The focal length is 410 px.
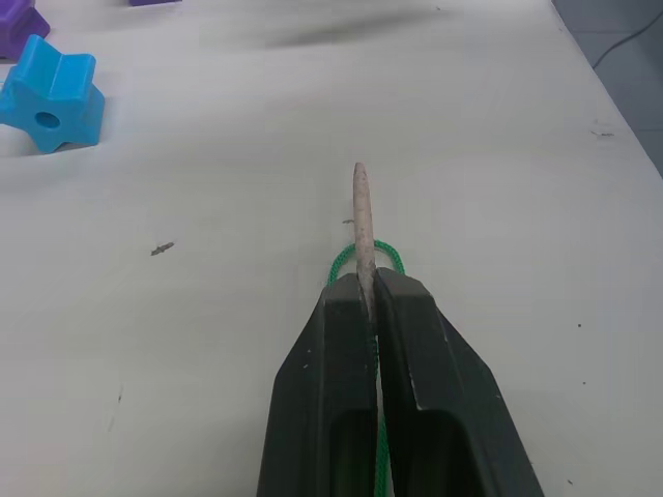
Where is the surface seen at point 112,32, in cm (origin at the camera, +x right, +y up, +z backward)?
(-11.3, 11.0, -20.8)

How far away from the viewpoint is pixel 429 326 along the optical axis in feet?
0.24

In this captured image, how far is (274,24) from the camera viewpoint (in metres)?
0.20

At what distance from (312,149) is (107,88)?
105 mm

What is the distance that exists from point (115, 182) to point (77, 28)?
0.12m

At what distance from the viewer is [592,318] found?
0.355 feet

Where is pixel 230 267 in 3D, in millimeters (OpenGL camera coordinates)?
(-31, -6, -124)

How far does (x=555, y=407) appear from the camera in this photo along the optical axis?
97 mm

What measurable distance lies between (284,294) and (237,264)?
0.02 m

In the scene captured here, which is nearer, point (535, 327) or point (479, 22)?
point (535, 327)

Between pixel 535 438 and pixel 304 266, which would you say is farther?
pixel 304 266

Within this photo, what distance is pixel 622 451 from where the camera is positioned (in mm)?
91

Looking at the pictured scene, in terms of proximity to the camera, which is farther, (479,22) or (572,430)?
(479,22)

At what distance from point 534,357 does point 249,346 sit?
0.07m

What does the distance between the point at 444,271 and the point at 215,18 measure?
0.18 meters

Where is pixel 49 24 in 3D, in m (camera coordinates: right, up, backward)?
(-0.153, 0.120, -0.217)

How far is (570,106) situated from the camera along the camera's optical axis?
0.15 m

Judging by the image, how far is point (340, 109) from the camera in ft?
0.53

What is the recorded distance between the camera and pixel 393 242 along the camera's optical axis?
124 mm

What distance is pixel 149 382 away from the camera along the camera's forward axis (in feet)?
0.35

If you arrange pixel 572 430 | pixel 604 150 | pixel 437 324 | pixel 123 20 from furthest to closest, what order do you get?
pixel 123 20, pixel 604 150, pixel 572 430, pixel 437 324

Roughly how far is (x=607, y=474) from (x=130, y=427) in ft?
0.37

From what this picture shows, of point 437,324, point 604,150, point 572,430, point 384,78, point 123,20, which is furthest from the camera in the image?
point 123,20
